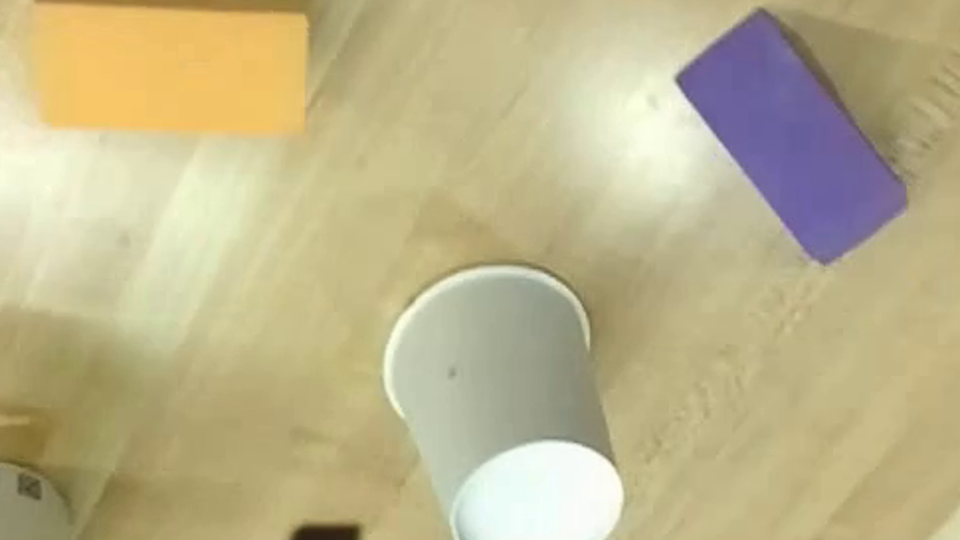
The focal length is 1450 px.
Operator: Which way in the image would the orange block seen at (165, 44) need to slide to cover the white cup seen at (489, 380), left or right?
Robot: right
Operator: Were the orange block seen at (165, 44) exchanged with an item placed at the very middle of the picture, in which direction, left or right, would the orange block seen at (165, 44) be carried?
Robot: right
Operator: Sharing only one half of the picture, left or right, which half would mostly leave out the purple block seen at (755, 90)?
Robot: left
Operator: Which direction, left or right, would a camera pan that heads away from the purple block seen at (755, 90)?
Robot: left
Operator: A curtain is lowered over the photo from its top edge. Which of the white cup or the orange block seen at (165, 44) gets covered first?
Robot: the orange block
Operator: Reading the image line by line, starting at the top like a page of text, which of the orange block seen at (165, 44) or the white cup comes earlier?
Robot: the orange block
